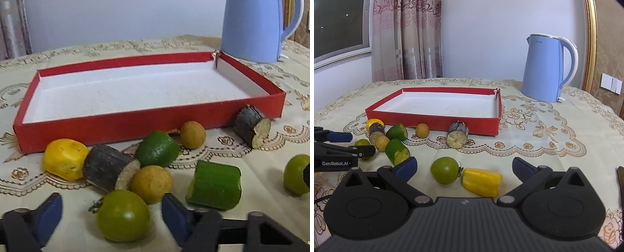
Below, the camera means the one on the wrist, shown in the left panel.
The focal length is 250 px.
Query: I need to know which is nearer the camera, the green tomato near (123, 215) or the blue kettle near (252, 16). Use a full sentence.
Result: In this photo, of the green tomato near (123, 215) and the blue kettle near (252, 16), the one closer to the camera is the green tomato.
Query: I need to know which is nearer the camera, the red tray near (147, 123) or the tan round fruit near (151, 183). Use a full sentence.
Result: In this photo, of the red tray near (147, 123) and the tan round fruit near (151, 183), the one closer to the camera is the tan round fruit.
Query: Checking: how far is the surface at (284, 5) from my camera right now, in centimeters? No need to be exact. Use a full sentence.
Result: Along the camera's viewing axis, the surface at (284, 5) is 86cm out.
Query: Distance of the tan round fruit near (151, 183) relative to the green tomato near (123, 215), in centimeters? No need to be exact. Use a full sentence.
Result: As the crow flies, the green tomato near (123, 215) to the tan round fruit near (151, 183) is 4cm.
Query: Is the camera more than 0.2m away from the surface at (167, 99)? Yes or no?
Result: yes
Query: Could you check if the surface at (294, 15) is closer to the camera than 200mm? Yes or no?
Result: no
